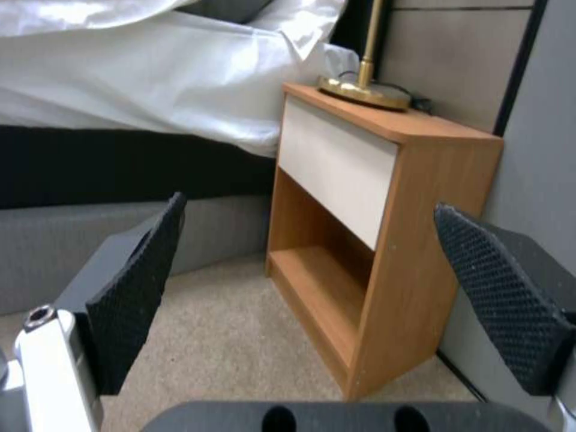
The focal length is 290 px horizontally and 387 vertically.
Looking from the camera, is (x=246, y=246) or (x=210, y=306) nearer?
(x=210, y=306)

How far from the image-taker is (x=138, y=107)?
0.619 metres

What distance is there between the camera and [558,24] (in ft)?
1.711

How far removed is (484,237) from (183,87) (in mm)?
670

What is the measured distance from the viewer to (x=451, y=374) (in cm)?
71.2

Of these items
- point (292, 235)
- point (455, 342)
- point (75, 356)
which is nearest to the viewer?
point (75, 356)

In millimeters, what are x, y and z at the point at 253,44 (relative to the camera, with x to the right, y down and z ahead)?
(-88, -311, 695)

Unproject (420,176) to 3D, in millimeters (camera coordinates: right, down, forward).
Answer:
(212, -53, 484)

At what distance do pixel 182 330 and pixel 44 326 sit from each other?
651 mm

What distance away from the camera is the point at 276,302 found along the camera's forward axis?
2.628 ft

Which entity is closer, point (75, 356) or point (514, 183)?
point (75, 356)

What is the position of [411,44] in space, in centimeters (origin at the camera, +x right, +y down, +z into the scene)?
(31.3, -33.9, 75.8)

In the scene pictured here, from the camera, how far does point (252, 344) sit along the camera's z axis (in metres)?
0.675

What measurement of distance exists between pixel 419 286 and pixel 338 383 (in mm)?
227

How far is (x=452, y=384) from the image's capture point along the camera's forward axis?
68.5 centimetres

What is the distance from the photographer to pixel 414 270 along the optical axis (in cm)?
56.9

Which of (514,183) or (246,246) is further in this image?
(246,246)

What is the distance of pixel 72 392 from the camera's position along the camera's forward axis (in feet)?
0.187

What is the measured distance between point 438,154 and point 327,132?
0.682 ft

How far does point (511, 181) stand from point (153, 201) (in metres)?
0.799

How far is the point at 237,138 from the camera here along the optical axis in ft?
2.391

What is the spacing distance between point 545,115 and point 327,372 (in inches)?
22.25

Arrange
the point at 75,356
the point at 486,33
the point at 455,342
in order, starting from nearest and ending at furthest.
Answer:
the point at 75,356, the point at 486,33, the point at 455,342
